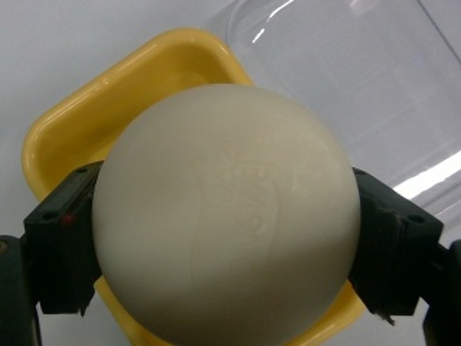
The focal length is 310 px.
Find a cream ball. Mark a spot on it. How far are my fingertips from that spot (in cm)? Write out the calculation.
Where the fingertips would meet: at (214, 193), depth: about 11.4 cm
Cream ball: at (226, 209), depth: about 7.0 cm
Ahead = object depth - fingertip depth = 7.0 - 11.4 = -4.4 cm
Right of the fingertips: about -0.1 cm
Down from the fingertips: about 0.1 cm
Straight-line distance = sqrt(ahead^2 + right^2 + down^2) = sqrt((-4.4)^2 + (-0.1)^2 + 0.1^2) = 4.4 cm
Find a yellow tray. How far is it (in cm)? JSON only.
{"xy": [183, 61], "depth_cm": 12.4}
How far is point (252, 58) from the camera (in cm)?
15.2
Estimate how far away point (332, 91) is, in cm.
15.1
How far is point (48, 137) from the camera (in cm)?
12.0
